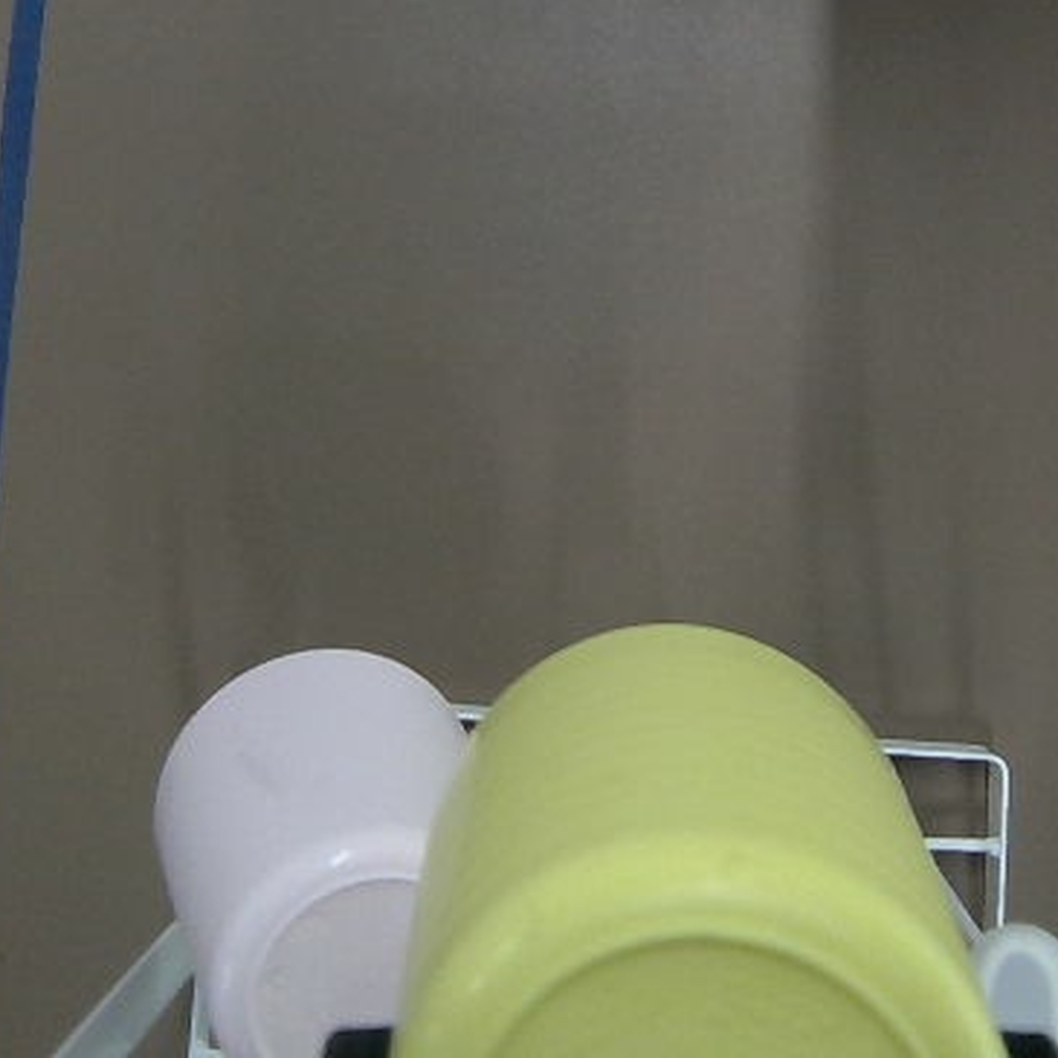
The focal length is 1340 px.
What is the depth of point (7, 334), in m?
0.416
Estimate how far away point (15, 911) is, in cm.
40.1
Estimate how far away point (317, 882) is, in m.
0.244
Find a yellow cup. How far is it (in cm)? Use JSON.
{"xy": [679, 868], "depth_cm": 13.1}
